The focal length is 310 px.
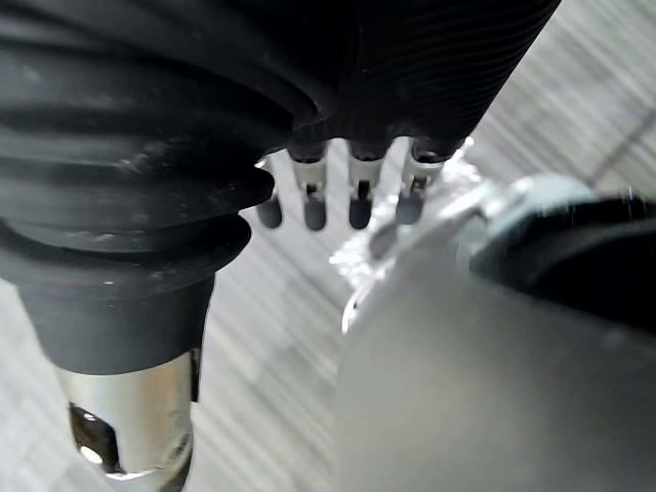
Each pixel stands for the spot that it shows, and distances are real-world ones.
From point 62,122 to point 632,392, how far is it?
13.8 cm

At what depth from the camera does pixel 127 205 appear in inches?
1.92

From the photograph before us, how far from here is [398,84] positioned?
78mm

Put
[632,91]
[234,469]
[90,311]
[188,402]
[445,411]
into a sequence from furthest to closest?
[234,469]
[632,91]
[445,411]
[188,402]
[90,311]

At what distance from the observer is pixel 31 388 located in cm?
80.9

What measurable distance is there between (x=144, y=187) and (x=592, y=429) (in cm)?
12.5

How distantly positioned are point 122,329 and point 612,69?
2.283 feet

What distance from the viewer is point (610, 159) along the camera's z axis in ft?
1.581

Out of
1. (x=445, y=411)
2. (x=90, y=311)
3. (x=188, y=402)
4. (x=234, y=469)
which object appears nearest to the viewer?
(x=90, y=311)

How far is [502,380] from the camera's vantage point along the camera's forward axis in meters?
0.113

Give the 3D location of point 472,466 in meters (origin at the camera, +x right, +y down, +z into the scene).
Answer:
(0.052, 0.071, 0.108)

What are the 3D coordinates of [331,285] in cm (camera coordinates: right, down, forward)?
(1.9, 4.7, 61.5)

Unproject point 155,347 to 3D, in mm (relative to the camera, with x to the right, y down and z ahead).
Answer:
(-38, 19, 70)

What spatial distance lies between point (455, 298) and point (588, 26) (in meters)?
0.588

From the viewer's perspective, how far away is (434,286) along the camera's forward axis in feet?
0.564

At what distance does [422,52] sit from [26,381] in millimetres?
1157

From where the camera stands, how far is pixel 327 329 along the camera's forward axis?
63.7cm

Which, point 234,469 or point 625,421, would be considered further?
point 234,469

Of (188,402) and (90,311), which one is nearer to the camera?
(90,311)

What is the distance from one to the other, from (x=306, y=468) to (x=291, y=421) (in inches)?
4.86

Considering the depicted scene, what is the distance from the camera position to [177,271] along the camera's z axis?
0.060 meters

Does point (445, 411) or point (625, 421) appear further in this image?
point (445, 411)

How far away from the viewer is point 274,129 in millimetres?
61
